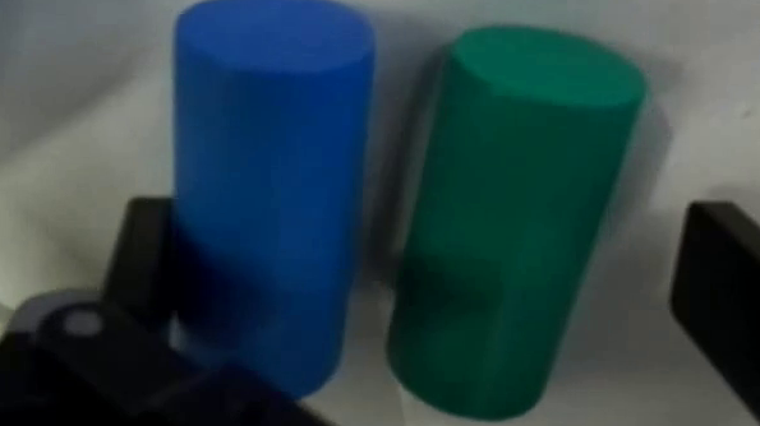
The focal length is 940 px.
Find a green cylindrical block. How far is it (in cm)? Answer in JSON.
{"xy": [543, 93], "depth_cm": 13.6}
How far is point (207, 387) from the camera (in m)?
0.096
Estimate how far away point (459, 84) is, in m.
0.142
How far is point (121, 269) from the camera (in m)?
0.133
